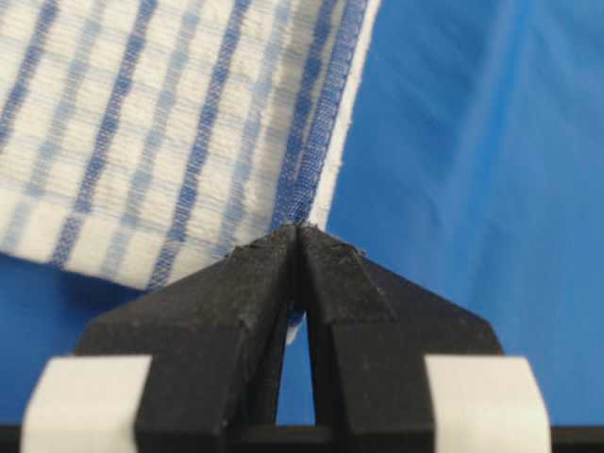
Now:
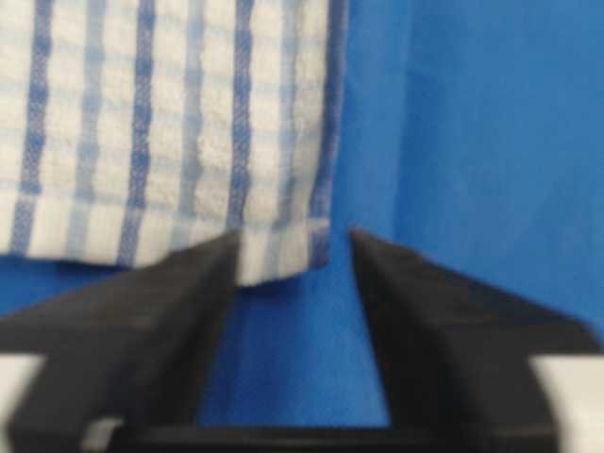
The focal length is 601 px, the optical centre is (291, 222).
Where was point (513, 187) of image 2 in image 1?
[564, 302]
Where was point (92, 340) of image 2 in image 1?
on the gripper
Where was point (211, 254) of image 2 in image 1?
on the gripper
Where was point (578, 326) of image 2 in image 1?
on the gripper
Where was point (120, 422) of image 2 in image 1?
on the gripper
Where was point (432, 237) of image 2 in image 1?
hidden
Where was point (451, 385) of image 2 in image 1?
on the gripper
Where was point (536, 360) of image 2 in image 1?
on the gripper
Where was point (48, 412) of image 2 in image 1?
on the gripper
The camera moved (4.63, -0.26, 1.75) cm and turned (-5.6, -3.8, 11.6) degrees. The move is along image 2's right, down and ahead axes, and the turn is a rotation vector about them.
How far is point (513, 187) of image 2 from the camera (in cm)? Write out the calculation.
In image 1: (564, 302)
Lens distortion: small
With the camera's turn undone = (564, 302) rotated by (5.6, 3.8, -11.6) degrees = (617, 183)
Shift in x = 617 - 513 = 104 px
Pixels from centre = 617 - 291 = 326 px
Depth = (focal length * move right - pixels from centre * move ahead) / shift = (601 * 4.63 - 326 * 1.75) / 104 = (2782.63 - 570.5) / 104 = 2212.13 / 104 = 21.3 cm
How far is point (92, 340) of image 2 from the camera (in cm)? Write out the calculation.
In image 1: it moves with the camera, so can't triangulate
Depth: about 9.2 cm
